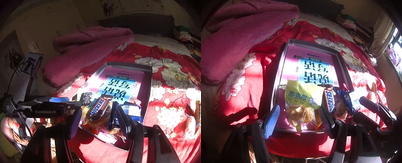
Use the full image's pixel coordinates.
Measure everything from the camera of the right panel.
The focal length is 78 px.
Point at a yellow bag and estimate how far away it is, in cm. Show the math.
Pixel: (301, 96)
Edges: (301, 105), (306, 83)
Apparent span = sqrt((306 - 301)^2 + (105 - 83)^2) = 23 px
True span ≈ 3.3 cm
Distance = focal length * true span / apparent span = 78 * 3.3 / 23 = 11.2 cm
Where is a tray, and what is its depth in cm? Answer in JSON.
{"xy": [343, 62], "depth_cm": 26.1}
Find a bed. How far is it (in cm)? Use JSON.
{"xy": [245, 75], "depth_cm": 19.2}
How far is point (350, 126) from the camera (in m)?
0.07
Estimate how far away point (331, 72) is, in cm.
24.9
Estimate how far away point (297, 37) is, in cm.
32.2
